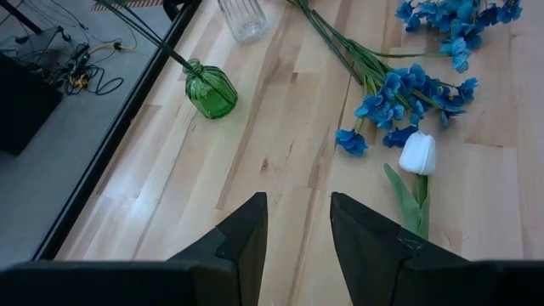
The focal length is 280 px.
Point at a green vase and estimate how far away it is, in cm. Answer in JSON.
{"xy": [212, 94], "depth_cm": 38.8}
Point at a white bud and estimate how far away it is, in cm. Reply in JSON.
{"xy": [418, 156], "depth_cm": 26.8}
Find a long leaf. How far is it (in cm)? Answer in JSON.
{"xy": [409, 205], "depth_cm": 26.0}
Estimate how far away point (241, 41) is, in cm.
48.0
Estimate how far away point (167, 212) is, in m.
0.367
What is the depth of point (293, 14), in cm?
47.7
